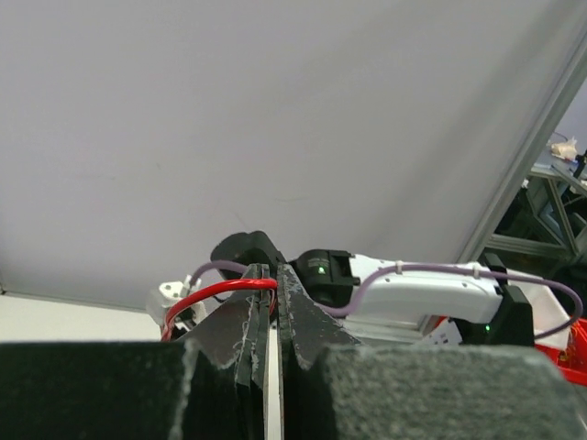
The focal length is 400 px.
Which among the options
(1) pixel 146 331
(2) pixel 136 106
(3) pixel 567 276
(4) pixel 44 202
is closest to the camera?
(2) pixel 136 106

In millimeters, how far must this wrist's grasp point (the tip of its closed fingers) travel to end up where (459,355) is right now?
118

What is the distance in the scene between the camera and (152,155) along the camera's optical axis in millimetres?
717

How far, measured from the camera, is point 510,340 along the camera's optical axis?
459 millimetres

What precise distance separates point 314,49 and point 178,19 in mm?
212

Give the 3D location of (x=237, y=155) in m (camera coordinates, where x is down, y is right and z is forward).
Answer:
(-0.118, -0.104, 0.723)

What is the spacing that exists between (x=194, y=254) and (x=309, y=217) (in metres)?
0.259

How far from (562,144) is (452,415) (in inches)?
95.91

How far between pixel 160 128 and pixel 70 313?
454 mm

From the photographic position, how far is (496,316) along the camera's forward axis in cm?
46.6

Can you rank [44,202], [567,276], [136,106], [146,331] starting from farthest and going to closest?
1. [567,276]
2. [146,331]
3. [44,202]
4. [136,106]

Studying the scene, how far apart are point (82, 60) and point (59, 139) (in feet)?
0.512

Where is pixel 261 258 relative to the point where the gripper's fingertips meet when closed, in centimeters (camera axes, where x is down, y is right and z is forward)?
(2.5, -3.0, 31.0)

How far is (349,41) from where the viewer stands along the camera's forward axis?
0.622 metres

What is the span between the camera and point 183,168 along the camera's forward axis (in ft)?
2.407

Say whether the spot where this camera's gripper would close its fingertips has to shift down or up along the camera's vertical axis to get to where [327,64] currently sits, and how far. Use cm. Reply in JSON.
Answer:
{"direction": "up", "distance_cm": 26.9}

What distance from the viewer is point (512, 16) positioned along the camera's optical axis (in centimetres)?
60.8

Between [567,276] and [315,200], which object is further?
[567,276]

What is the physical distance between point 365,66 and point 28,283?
0.851m

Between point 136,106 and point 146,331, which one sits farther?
point 146,331

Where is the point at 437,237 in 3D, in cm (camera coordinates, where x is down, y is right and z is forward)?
(3.7, 30.2, 84.4)

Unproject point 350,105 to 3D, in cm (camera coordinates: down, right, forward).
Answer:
(-19.3, 9.6, 68.0)

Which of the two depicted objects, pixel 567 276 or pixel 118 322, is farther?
pixel 567 276

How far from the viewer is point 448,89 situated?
26.35 inches

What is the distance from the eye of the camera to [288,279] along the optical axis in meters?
0.129

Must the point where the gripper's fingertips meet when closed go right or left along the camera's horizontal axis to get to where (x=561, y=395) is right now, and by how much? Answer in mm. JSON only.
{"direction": "right", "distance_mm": 28}

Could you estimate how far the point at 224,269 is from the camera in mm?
452
